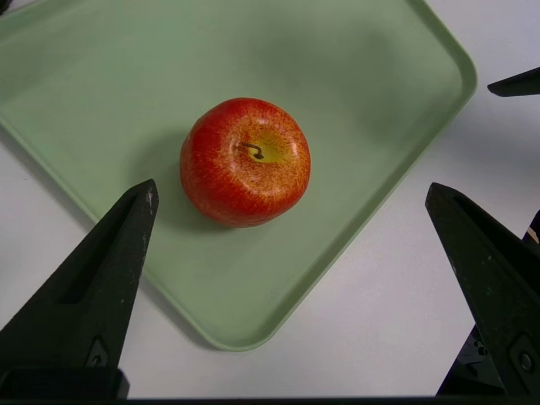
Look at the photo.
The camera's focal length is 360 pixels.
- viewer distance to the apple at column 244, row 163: 19.9 cm
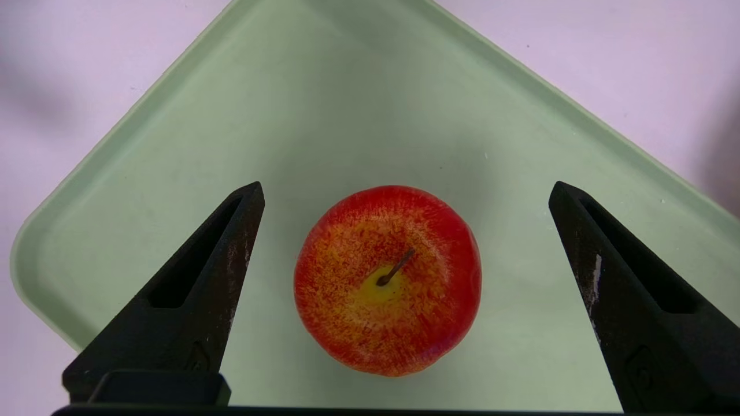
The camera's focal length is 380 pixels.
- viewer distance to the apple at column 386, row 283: 14.6 cm
